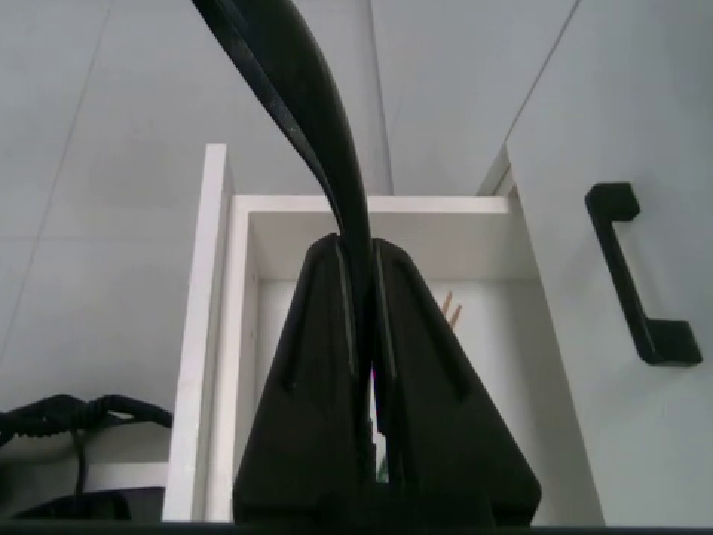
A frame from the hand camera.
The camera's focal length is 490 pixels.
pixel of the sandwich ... Not in frame.
